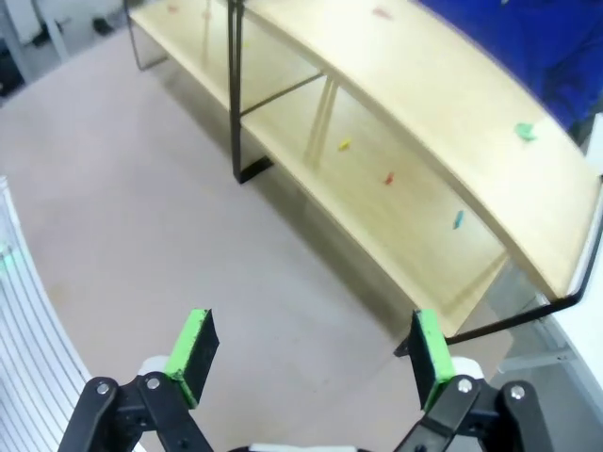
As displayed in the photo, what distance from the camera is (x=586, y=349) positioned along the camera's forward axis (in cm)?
55.1

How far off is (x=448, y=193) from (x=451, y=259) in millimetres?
100

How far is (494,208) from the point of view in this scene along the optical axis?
0.742 ft

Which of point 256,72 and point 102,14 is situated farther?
point 102,14

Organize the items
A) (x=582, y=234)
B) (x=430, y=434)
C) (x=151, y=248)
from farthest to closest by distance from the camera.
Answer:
1. (x=151, y=248)
2. (x=582, y=234)
3. (x=430, y=434)

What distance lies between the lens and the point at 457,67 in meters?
0.29

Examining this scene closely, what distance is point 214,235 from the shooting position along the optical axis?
54.9 centimetres

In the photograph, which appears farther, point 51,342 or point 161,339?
point 51,342

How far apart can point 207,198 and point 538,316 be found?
0.52 metres

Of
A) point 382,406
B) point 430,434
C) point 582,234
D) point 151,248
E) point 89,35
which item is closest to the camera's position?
point 430,434

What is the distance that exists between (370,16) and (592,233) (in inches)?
12.20

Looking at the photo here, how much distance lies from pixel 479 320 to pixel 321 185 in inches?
15.22

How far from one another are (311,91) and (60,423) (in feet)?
2.56

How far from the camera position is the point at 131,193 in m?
0.56

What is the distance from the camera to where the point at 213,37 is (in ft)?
1.73

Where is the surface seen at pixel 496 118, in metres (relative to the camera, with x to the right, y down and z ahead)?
(0.181, -0.106, 0.269)

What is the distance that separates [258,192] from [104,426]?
0.54m

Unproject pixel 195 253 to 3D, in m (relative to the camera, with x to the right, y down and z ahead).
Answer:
(-0.171, 0.036, 0.532)

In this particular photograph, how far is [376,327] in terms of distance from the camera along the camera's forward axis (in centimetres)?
52.2

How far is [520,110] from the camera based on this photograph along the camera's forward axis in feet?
0.93

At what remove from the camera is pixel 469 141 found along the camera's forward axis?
0.820 feet

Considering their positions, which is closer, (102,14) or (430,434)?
(430,434)

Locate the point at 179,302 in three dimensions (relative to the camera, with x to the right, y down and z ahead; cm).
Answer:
(-18.9, 11.0, 49.6)
